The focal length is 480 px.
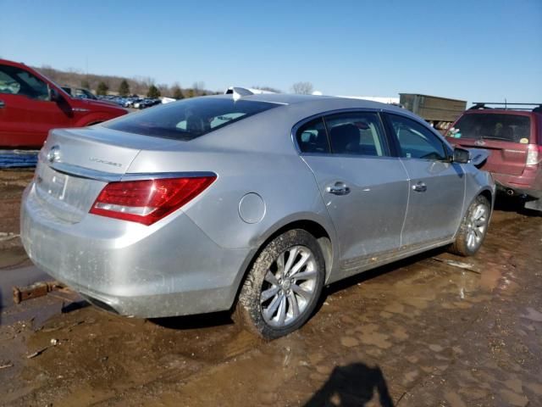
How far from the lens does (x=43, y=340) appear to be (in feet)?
10.1

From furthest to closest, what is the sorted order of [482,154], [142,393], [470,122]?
[470,122] → [482,154] → [142,393]

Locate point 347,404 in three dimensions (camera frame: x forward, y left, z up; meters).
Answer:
(2.65, -0.42, -1.10)

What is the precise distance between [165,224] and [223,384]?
0.97 m

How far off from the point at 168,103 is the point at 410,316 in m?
2.63

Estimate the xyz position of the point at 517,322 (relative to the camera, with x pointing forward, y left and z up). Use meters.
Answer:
(3.92, -1.99, -0.96)

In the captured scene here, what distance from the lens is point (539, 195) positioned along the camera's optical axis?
7520mm

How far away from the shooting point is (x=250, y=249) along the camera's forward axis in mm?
2887

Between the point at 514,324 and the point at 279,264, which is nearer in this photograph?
the point at 279,264

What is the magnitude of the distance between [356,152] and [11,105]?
652 cm

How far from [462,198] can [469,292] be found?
1.01m

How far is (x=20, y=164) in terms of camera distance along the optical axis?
8.55 meters

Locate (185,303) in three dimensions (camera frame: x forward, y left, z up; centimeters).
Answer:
(276, 49, -57)

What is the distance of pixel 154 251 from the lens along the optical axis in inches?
101

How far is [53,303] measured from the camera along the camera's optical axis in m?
3.61

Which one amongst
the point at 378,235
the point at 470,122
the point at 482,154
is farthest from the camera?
the point at 470,122

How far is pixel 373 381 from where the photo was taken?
9.48 ft

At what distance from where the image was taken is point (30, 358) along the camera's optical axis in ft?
9.40

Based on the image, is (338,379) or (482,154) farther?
(482,154)

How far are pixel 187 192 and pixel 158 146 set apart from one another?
1.09 feet

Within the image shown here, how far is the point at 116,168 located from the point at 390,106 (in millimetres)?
2693

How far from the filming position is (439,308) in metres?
4.09

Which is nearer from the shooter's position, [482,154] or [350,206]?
[350,206]
